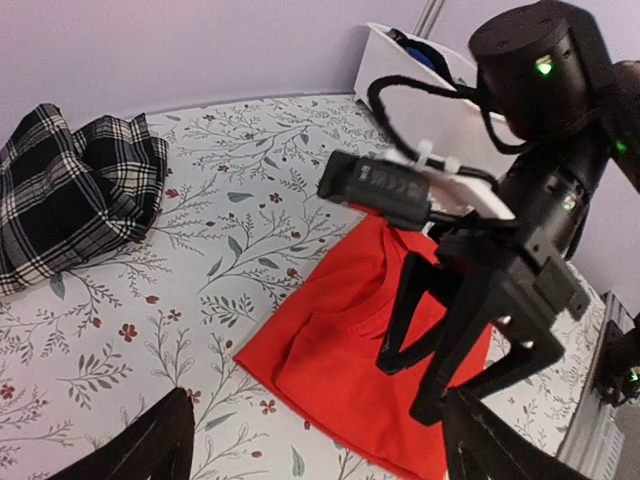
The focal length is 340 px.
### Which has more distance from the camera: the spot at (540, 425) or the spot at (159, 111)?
the spot at (159, 111)

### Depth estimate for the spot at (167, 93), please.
roughly 476 mm

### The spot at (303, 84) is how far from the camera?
roughly 643 mm

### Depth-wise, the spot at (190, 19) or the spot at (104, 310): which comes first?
the spot at (104, 310)

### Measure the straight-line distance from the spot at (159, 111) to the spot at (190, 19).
roughly 152 mm

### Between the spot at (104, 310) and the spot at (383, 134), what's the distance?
roughly 544 mm

